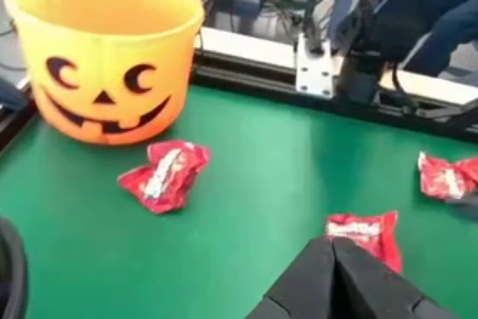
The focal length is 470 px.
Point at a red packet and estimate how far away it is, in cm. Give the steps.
Pixel: (156, 182)
Endpoints: (142, 202), (192, 143)
Size in the image = √((192 - 142)² + (202 - 143)²) = 77 px
Actual size ≈ 7.4 cm
Distance = focal length · actual size / size in the image = 470 · 7.4 / 77 = 45.2 cm
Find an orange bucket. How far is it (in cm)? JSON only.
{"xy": [109, 17], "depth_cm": 52.0}
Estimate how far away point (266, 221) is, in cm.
44.7
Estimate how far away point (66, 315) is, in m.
0.34
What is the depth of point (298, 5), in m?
2.73
